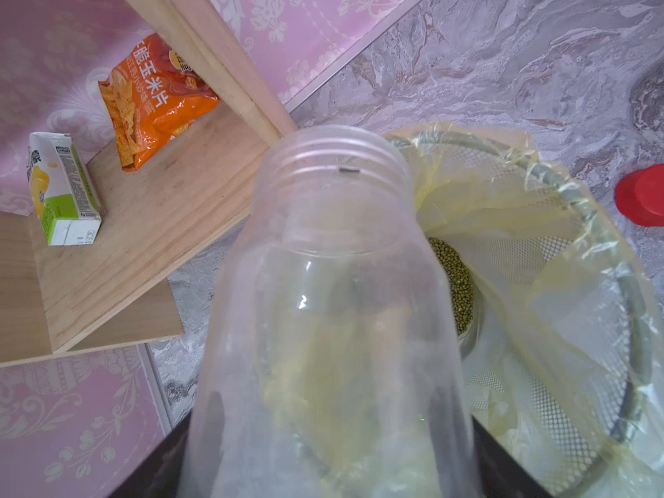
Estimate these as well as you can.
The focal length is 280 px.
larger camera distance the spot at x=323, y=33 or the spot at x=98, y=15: spot at x=323, y=33
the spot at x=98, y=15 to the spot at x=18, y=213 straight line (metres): 0.282
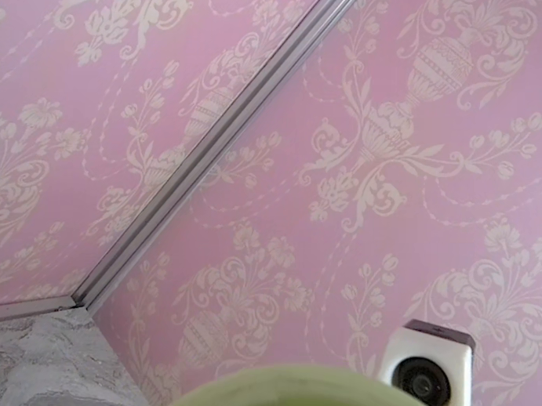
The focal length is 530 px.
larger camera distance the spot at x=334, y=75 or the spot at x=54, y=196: spot at x=334, y=75
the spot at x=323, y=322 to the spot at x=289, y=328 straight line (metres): 0.057
